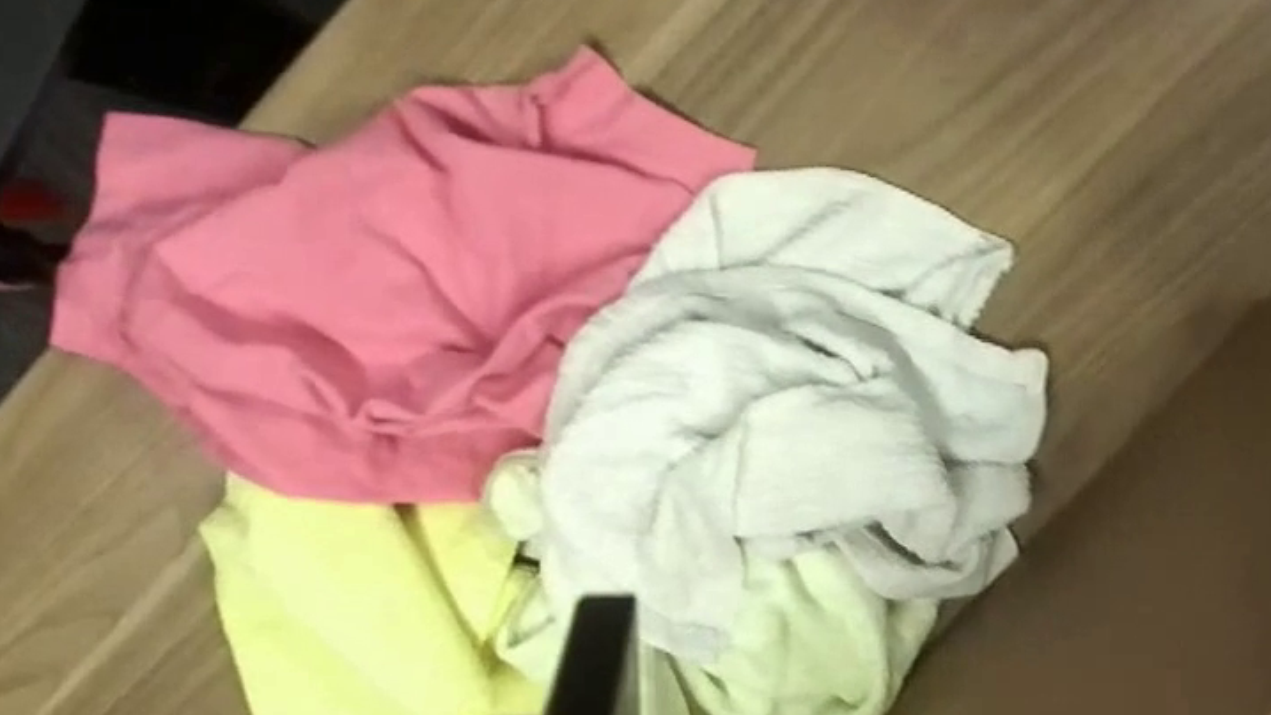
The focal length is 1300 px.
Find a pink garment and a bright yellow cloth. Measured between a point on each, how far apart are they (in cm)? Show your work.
Pink garment: pixel (343, 293), depth ≈ 54.7 cm
Bright yellow cloth: pixel (366, 591), depth ≈ 56.2 cm
Offset across the image ≈ 12.7 cm
Depth offset = 56.2 - 54.7 = 1.5 cm
Total distance = √(offset across the image² + depth offset²) = √(12.7² + 1.5²) = 12.8 cm
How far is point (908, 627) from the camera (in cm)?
57.5
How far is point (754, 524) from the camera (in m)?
0.525
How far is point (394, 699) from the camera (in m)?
0.573
